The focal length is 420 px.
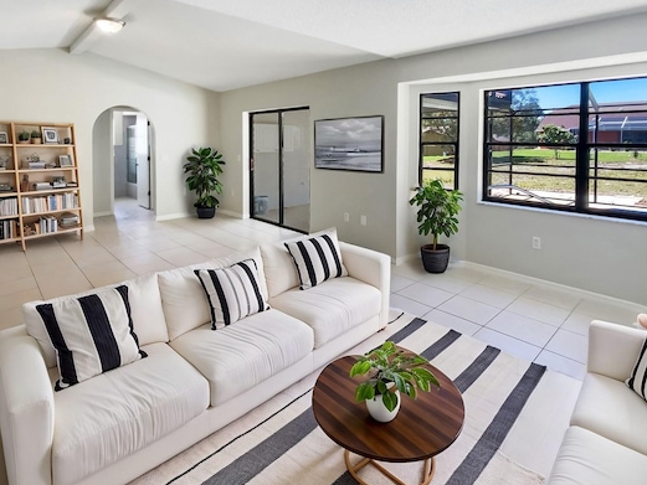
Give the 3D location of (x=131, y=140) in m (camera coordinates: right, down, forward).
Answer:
(-4.83, -2.55, 10.62)

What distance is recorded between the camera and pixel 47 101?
634 cm

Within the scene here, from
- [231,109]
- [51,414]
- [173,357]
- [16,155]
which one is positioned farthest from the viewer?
[231,109]

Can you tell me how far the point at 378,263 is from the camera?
10.6 ft

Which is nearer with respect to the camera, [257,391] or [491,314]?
[257,391]

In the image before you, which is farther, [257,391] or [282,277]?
[282,277]

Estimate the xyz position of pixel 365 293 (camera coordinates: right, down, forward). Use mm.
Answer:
(311, 378, 3095)

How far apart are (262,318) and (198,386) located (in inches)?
27.8

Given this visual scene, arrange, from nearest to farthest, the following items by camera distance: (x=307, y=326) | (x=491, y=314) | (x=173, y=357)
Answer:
(x=173, y=357) → (x=307, y=326) → (x=491, y=314)

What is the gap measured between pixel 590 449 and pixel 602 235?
10.1 feet

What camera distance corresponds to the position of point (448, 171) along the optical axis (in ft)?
16.9

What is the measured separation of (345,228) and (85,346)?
425 centimetres

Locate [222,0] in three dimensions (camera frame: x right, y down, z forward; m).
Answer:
(-0.73, -1.76, 3.12)

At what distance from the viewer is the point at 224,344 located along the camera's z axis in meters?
2.32

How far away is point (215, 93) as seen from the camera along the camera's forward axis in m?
8.32

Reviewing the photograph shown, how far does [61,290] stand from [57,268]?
3.12 ft

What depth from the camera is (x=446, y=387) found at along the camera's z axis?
2.01 metres

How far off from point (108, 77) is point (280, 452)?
22.8 feet

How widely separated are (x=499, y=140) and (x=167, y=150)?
579 cm

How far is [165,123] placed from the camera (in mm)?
7731

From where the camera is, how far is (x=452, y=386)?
6.62ft

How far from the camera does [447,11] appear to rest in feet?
10.7

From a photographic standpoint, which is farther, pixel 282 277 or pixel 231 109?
pixel 231 109
